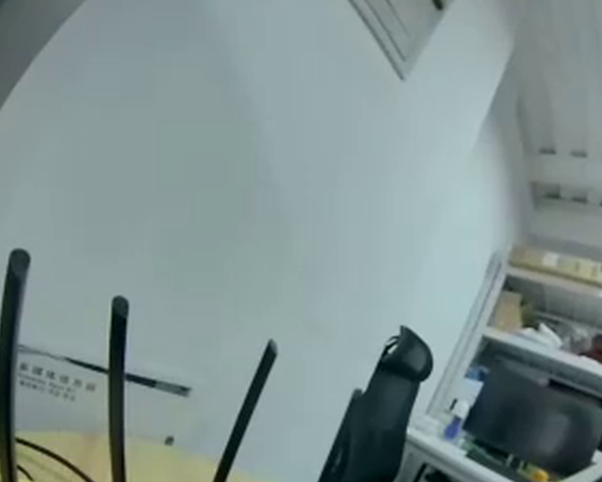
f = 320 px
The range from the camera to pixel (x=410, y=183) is 0.807 m.
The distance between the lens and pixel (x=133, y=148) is 0.427 m.
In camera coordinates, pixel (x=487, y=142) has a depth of 1.614 m.
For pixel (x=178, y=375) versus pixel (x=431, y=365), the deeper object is pixel (x=431, y=365).
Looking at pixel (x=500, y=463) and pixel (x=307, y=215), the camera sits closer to pixel (x=307, y=215).
